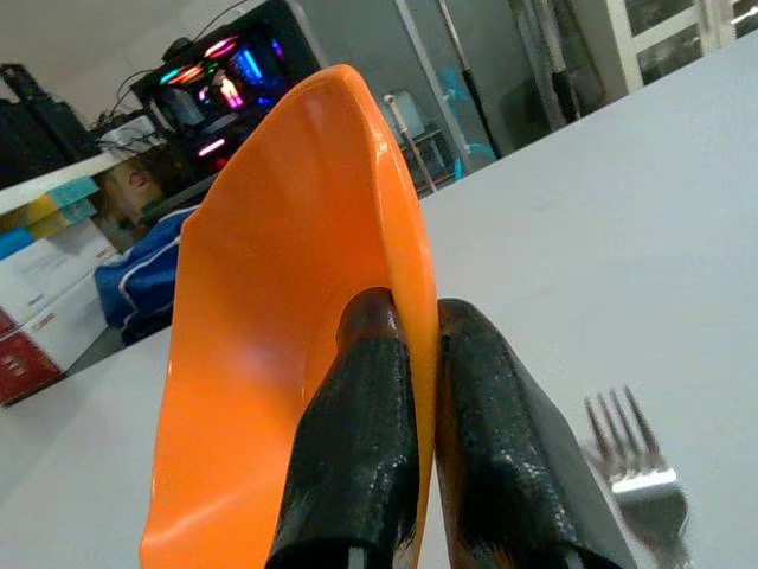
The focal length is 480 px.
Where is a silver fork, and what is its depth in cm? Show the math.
Location: (646, 488)
Edge pixels: (614, 495), (672, 467)
Apparent size = sqrt((672 - 614)^2 + (495 - 467)^2) = 64 px
True size: about 2.6 cm
Depth = focal length * true size / apparent size = 480 * 2.6 / 64 = 19.5 cm
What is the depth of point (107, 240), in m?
1.07
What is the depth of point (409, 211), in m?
0.08
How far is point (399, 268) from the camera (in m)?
0.08
